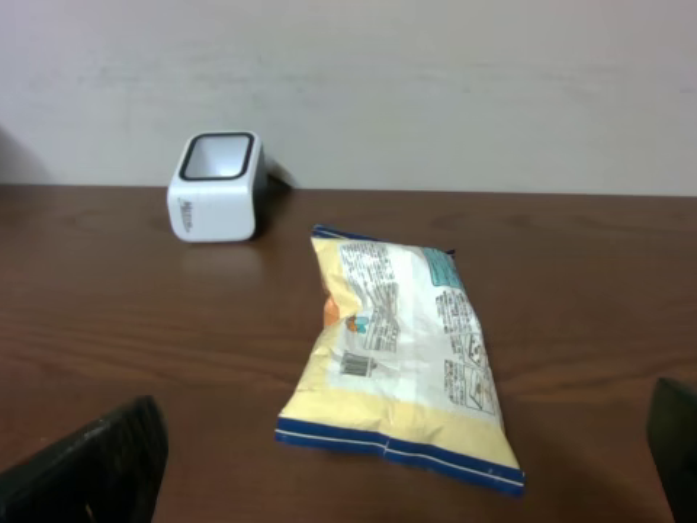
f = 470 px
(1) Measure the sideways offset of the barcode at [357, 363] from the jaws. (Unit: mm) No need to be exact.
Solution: Left by 23 millimeters.
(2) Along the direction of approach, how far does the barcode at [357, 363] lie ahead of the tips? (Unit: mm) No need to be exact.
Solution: 147 millimeters.
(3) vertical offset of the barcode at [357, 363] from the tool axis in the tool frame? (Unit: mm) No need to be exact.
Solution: Down by 94 millimeters.
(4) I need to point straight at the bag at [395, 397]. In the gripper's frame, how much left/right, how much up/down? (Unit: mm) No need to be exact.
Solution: Left by 1 millimeter, down by 97 millimeters.
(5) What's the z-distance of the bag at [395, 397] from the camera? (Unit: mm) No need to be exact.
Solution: 247 millimeters.
